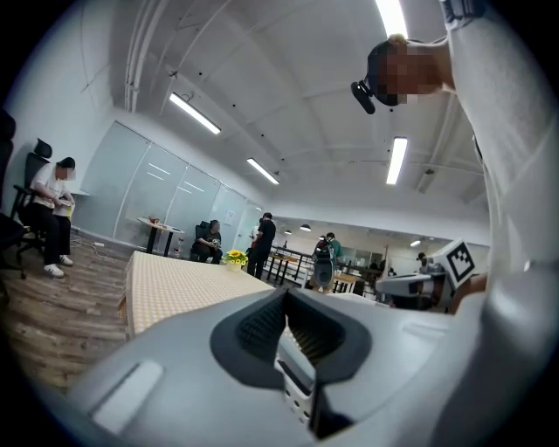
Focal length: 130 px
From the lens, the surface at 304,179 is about 4.72 metres away.
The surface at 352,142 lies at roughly 2.64 metres from the camera.
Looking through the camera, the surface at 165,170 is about 2.37 metres away.
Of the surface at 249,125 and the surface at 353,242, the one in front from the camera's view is the surface at 249,125.
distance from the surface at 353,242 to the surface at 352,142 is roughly 3.87 metres
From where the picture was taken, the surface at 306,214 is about 4.34 metres away.
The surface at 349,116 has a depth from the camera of 2.03 metres.
